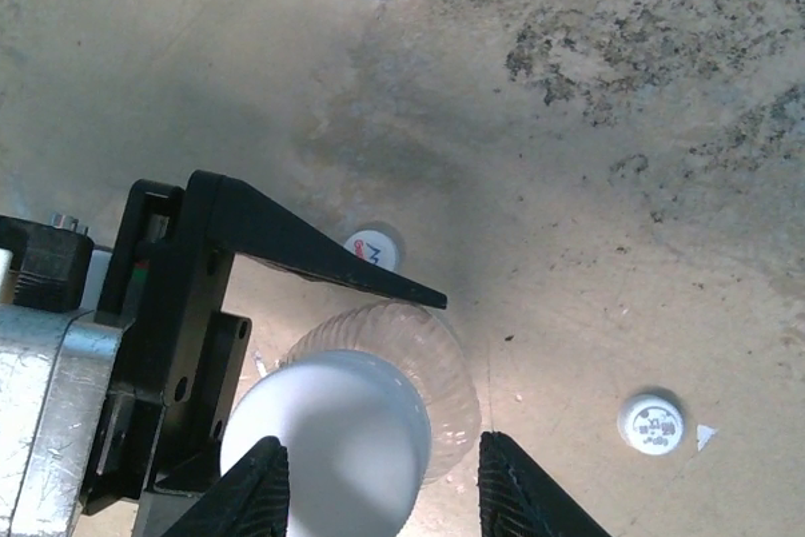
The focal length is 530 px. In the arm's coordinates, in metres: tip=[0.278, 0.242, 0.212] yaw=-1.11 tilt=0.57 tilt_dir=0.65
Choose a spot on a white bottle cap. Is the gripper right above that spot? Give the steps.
White bottle cap: pixel (370, 246)
Spot straight below the gripper: (386, 462)
Offset right in the image ≈ -0.033 m
Offset up in the image ≈ 0.070 m
Image right, in the arm's axes = (cos(yaw), sin(yaw)) = (cos(-1.11), sin(-1.11)) = (0.445, -0.896)
Image up, in the arm's axes = (-sin(yaw), cos(yaw)) = (0.896, 0.445)
Move = offset right × image right + offset up × image up = -0.033 × (0.445, -0.896) + 0.070 × (0.896, 0.445) = (0.048, 0.061) m
Target = tip + move = (0.278, 0.242) + (0.048, 0.061) = (0.326, 0.303) m
Distance to move = √(0.048² + 0.061²) = 0.078 m
Lined up (within 0.02 m)? 0.078 ≥ 0.02, so no
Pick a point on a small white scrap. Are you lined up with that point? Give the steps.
Small white scrap: pixel (705, 433)
Spot straight below the gripper: (386, 462)
Offset right in the image ≈ 0.145 m
Offset up in the image ≈ -0.035 m, ignoring height (the point only appears above the landing spot because of the viewpoint)
Image right, in the arm's axes = (cos(yaw), sin(yaw)) = (cos(-1.11), sin(-1.11)) = (0.445, -0.896)
Image up, in the arm's axes = (-sin(yaw), cos(yaw)) = (0.896, 0.445)
Move = offset right × image right + offset up × image up = 0.145 × (0.445, -0.896) + (-0.035) × (0.896, 0.445) = (0.033, -0.145) m
Target = tip + move = (0.278, 0.242) + (0.033, -0.145) = (0.311, 0.097) m
Distance to move = √(0.033² + (-0.145)²) = 0.149 m
Lined up (within 0.02 m)? 0.149 ≥ 0.02, so no
